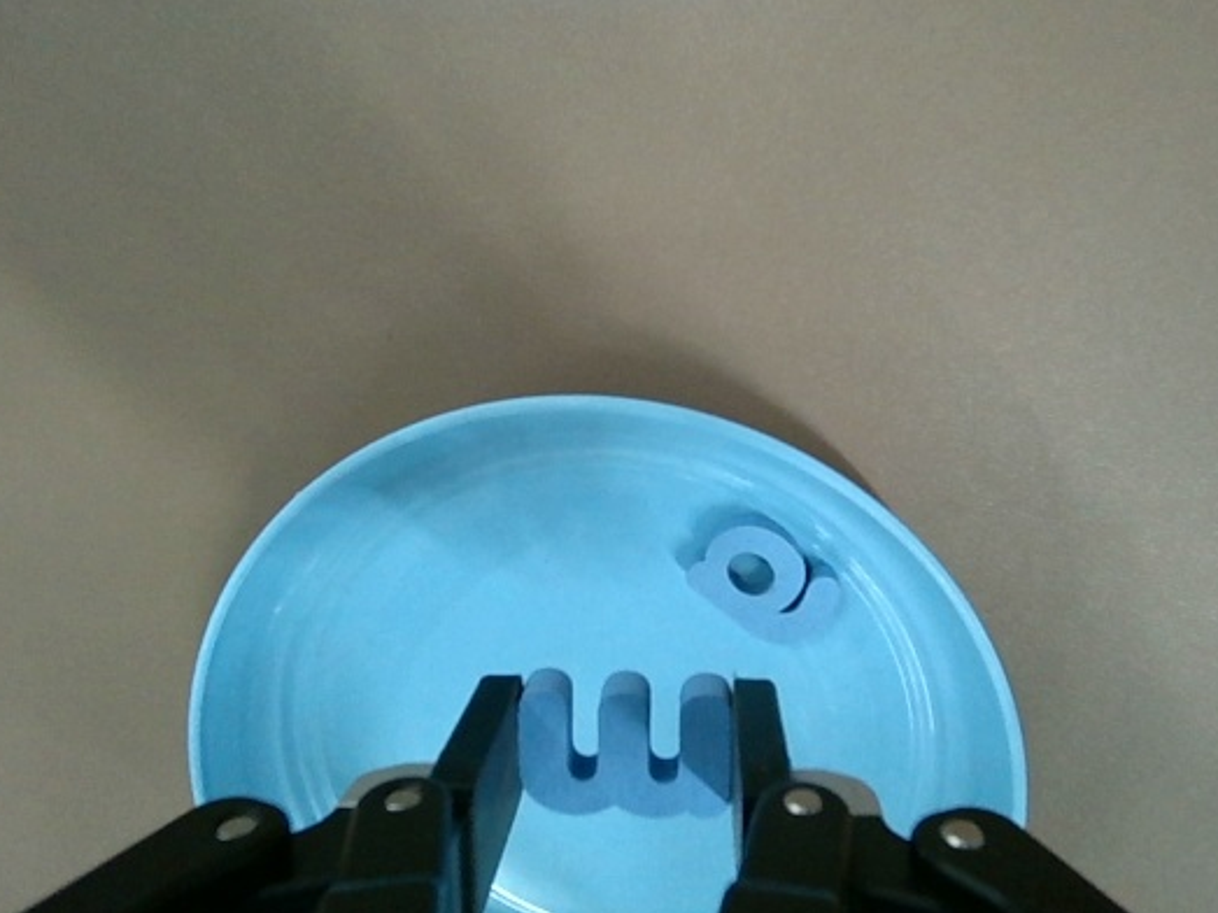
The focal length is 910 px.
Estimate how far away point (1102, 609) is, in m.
0.215
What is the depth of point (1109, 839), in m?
0.230
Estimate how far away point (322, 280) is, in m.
0.212
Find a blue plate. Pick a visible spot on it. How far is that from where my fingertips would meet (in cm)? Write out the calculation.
Where the fingertips would meet: at (625, 756), depth ≈ 16.4 cm
Blue plate: at (527, 534), depth ≈ 21.7 cm
Forward = object depth - fingertip depth = 21.7 - 16.4 = 5.3 cm
Right of the fingertips ≈ -2.7 cm
Down from the fingertips ≈ -3.4 cm
Straight-line distance = √(forward² + right² + down²) = √(5.3² + (-2.7)² + (-3.4)²) = 6.9 cm
